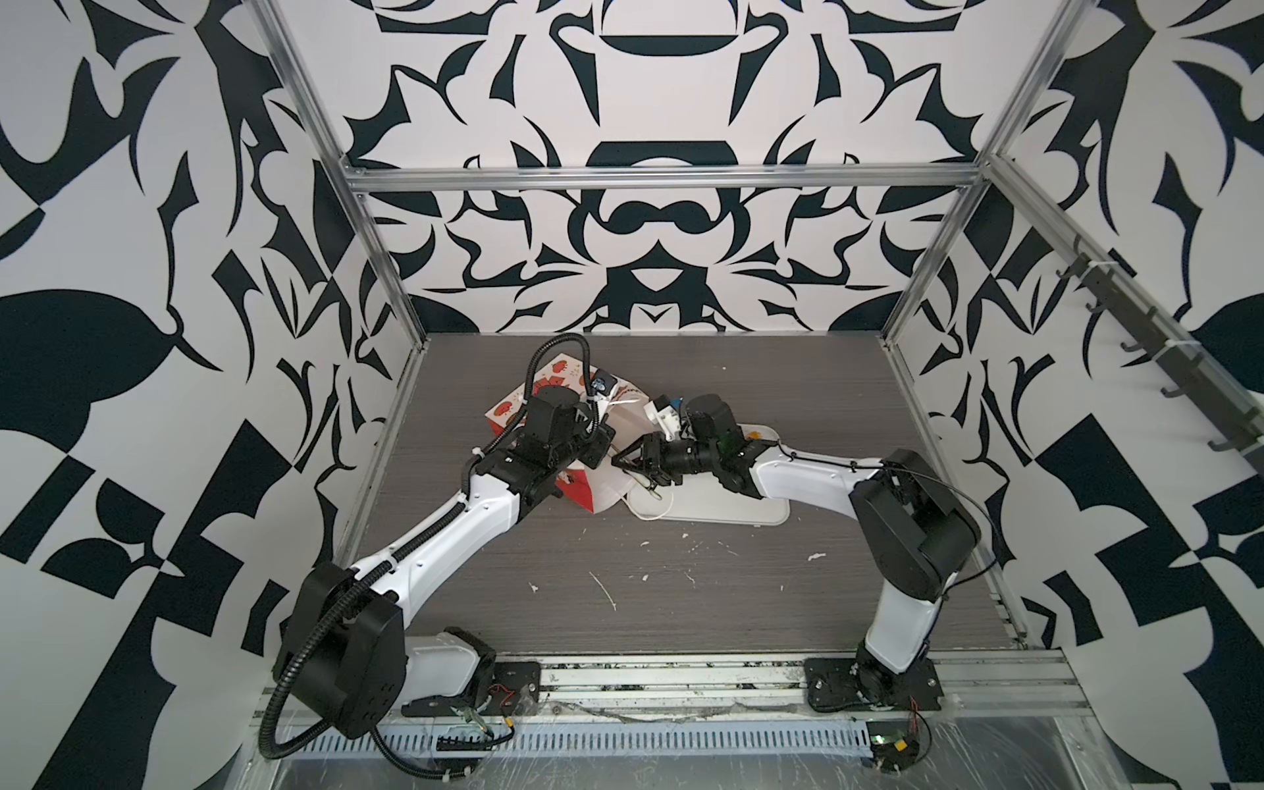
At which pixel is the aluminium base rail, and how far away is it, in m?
(1036, 686), 0.767 m
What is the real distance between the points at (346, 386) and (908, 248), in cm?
122.1
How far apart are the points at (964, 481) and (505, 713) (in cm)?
95.5
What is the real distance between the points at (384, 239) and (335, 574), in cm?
84.1
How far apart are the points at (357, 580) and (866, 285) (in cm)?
114.6
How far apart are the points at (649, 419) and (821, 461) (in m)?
0.33
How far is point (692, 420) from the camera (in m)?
0.75
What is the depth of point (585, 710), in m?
0.73
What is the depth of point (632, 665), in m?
0.78
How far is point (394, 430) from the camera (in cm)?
109.6
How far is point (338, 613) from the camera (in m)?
0.40
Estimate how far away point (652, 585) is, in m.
0.86
